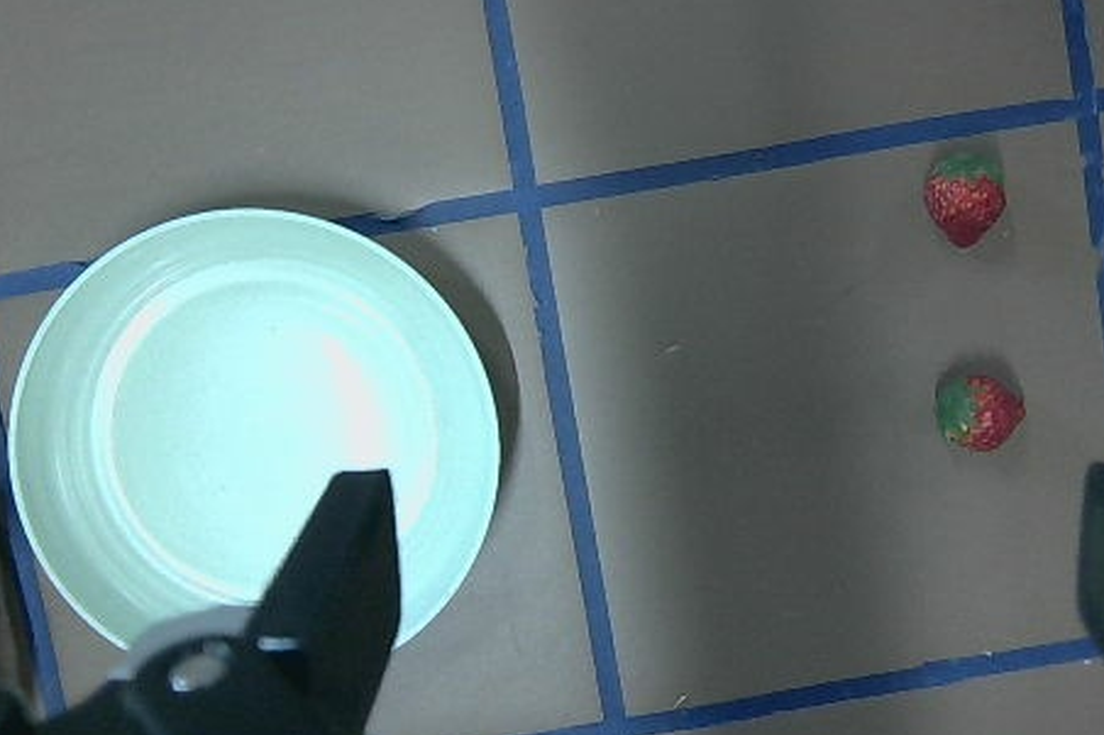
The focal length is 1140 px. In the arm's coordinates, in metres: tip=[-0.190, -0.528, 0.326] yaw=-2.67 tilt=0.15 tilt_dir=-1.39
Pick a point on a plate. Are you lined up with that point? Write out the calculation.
Plate: at (247, 355)
Where the gripper would land: (667, 266)
Offset right in the image ≈ -0.170 m
Offset up in the image ≈ -0.032 m
Image right, in the arm's axes = (cos(yaw), sin(yaw)) = (cos(-2.67), sin(-2.67)) = (-0.891, -0.454)
Image up, in the arm's axes = (-sin(yaw), cos(yaw)) = (0.454, -0.891)
Move = offset right × image right + offset up × image up = -0.170 × (-0.891, -0.454) + (-0.032) × (0.454, -0.891) = (0.137, 0.106) m
New position = tip + move = (-0.190, -0.528) + (0.137, 0.106) = (-0.053, -0.422) m
Distance to move = √(0.137² + 0.106²) = 0.173 m
Lined up (within 0.02 m)? 0.173 ≥ 0.02, so no
